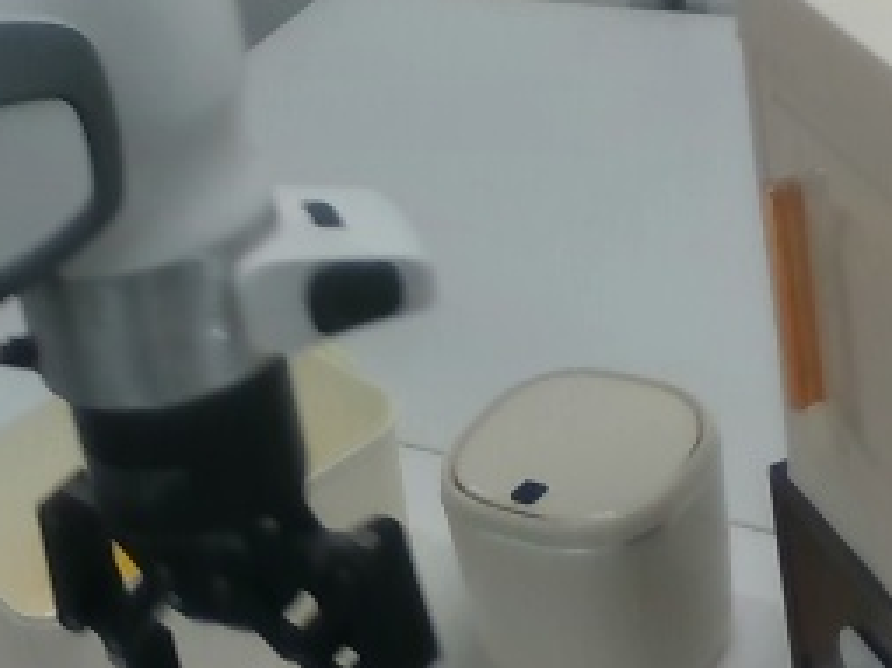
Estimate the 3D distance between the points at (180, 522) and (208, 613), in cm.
6.4
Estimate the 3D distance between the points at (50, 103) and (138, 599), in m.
0.229
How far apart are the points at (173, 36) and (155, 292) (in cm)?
7.8
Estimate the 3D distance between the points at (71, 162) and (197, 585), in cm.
20.0
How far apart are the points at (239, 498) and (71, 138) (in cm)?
15.2
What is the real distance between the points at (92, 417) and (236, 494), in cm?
5.3
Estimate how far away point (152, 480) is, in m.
0.682
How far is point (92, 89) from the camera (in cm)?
59.5
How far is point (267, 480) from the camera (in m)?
0.692
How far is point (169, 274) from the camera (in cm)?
63.9
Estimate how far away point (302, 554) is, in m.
0.706
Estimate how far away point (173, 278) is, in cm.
64.0
